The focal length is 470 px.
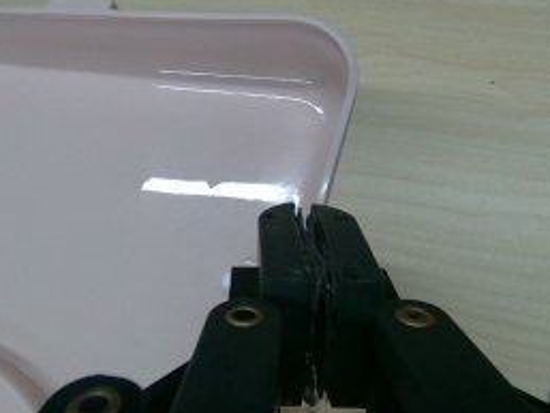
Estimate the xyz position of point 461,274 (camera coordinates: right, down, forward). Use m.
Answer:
(0.086, 0.032, 0.216)

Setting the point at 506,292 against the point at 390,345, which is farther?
the point at 506,292

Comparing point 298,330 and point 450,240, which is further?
point 450,240

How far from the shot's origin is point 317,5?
29.0cm

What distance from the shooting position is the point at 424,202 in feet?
0.760

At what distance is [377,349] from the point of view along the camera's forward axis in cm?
7.1

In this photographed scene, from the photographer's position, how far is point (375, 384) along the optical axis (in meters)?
0.075

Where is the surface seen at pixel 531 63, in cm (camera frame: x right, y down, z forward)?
(13.2, -7.4, 24.3)

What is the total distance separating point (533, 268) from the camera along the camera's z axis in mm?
210

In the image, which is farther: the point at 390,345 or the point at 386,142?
the point at 386,142

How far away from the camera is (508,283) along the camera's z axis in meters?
0.210

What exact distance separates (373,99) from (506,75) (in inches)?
2.67

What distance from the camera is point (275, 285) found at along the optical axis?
0.260 feet

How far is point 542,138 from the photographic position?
229 mm

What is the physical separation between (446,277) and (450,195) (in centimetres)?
4.1

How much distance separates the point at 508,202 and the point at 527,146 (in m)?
0.031

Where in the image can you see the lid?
(75,172)

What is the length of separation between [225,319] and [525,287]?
0.598ft
